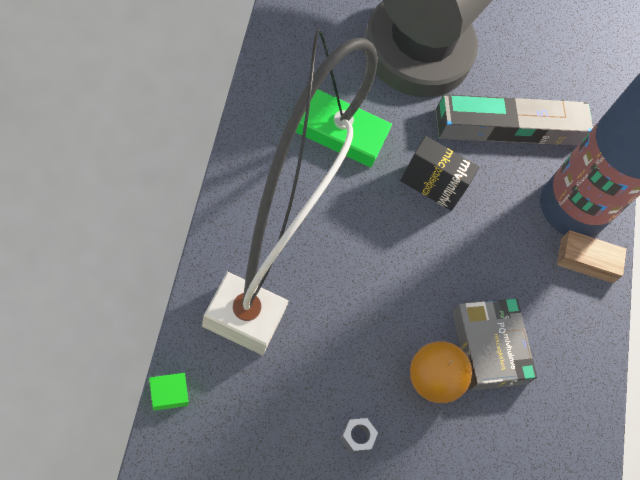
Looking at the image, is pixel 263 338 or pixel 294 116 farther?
pixel 263 338

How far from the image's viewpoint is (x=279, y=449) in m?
0.940

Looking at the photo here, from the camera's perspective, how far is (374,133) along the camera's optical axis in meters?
1.083

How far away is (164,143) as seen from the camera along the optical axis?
1.960m

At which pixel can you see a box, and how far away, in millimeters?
(494, 343), 997 millimeters

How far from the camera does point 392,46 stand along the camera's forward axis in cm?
112.9

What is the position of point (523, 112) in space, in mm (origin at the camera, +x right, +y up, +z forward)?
(249, 156, 1120)

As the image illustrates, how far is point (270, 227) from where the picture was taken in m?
1.040

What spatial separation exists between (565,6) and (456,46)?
0.208 m

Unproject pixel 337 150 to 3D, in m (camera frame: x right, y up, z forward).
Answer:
(0.021, 0.106, 1.090)

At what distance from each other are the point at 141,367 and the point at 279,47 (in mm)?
833

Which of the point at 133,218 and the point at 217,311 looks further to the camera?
the point at 133,218

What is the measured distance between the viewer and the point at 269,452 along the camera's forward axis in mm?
937

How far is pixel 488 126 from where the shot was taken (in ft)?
3.622

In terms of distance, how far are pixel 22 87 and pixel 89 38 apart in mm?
190

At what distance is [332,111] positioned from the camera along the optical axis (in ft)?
3.563

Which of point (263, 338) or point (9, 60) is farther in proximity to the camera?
point (9, 60)

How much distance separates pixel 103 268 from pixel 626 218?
3.512ft
